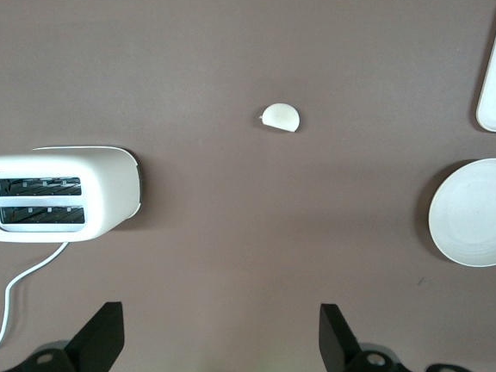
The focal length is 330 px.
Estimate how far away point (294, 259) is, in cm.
64.4
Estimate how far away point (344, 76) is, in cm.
57.0
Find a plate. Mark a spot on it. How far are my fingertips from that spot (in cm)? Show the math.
Where the fingertips would meet: pixel (221, 323), depth ≈ 16.4 cm
Plate: pixel (472, 211), depth ≈ 60.6 cm
Ahead = object depth - fingertip depth = 60.6 - 16.4 = 44.2 cm
Right of the fingertips ≈ 43.2 cm
Down from the fingertips ≈ -3.7 cm
Straight-line distance = √(ahead² + right² + down²) = √(44.2² + 43.2² + (-3.7)²) = 61.9 cm
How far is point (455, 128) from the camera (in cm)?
58.0
